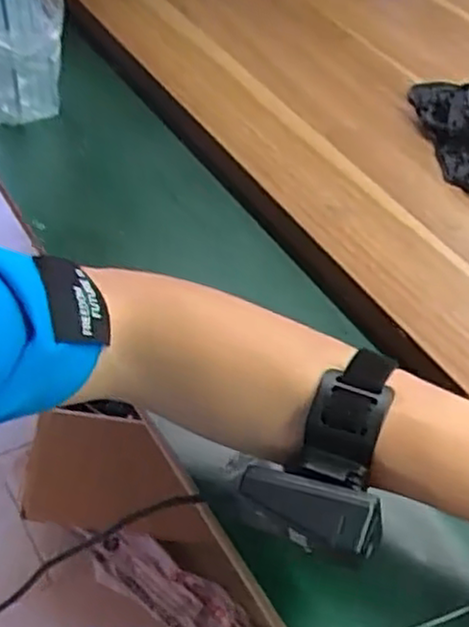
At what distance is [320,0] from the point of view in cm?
92.6

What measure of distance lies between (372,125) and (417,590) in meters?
0.463

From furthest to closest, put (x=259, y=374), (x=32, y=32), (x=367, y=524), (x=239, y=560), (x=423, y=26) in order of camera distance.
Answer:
(x=423, y=26), (x=32, y=32), (x=239, y=560), (x=259, y=374), (x=367, y=524)

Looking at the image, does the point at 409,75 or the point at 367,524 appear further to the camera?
the point at 409,75

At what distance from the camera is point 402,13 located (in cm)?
92.3

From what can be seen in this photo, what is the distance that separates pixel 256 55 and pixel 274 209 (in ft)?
0.830

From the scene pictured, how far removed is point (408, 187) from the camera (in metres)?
0.655

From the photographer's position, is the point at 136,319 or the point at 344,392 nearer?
the point at 344,392

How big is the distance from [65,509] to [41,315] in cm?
84.7

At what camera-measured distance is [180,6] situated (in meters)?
0.901

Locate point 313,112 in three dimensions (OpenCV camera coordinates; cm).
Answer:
(7.5, -18.4, 73.5)

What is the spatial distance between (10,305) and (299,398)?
0.143m

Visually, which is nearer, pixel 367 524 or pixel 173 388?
pixel 367 524

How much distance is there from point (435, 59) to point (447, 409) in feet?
1.907

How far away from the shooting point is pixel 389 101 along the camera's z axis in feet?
2.497

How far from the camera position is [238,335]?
1.258 feet

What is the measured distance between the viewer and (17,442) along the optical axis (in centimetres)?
135.8

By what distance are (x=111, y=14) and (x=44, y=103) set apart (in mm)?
166

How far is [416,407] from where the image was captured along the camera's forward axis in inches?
13.88

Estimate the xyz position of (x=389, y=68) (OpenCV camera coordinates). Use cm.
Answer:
(16.2, -24.8, 81.4)

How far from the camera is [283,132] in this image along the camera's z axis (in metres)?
0.704

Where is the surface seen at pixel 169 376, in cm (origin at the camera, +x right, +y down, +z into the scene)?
(-3.3, 3.3, 38.7)

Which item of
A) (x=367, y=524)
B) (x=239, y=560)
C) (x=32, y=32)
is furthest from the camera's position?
(x=32, y=32)
